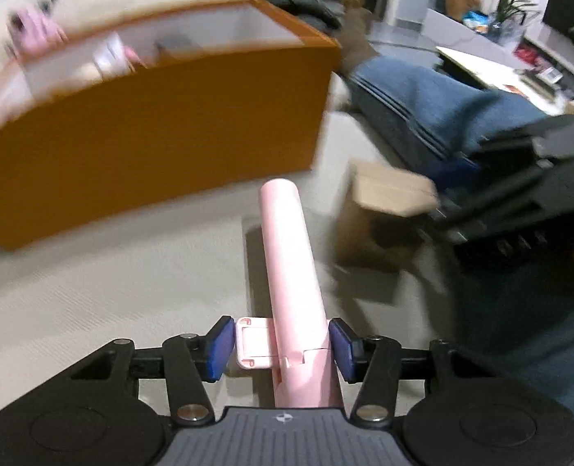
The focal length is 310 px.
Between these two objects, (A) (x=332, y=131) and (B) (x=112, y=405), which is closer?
(B) (x=112, y=405)

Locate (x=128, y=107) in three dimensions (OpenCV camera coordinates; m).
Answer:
(-0.092, -0.075, 0.151)

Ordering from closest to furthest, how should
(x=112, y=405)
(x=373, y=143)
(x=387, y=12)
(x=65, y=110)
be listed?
(x=112, y=405), (x=65, y=110), (x=373, y=143), (x=387, y=12)

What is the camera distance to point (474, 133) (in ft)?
0.678

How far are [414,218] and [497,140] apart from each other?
8.4 cm

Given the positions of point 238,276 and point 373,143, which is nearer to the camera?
point 238,276

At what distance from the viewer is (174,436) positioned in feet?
0.160

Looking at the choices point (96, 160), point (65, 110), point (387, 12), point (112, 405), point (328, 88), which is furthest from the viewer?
point (387, 12)

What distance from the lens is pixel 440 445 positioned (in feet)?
0.136

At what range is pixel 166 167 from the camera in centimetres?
19.9

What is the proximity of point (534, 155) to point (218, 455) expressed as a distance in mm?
190

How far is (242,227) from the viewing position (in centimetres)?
22.1

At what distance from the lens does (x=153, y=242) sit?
207mm

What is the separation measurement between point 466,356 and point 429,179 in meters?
0.141

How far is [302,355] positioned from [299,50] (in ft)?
0.559

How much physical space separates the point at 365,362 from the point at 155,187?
0.182 meters

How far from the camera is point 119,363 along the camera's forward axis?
7.3cm

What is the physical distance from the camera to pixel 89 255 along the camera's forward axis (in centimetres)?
19.5

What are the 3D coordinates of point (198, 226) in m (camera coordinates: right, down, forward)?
(-0.065, -0.005, 0.218)

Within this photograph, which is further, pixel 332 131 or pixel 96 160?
pixel 332 131

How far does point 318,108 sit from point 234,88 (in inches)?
2.60

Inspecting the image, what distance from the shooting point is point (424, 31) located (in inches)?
84.32

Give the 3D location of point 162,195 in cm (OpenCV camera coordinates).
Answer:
(-9.3, -2.9, 21.7)
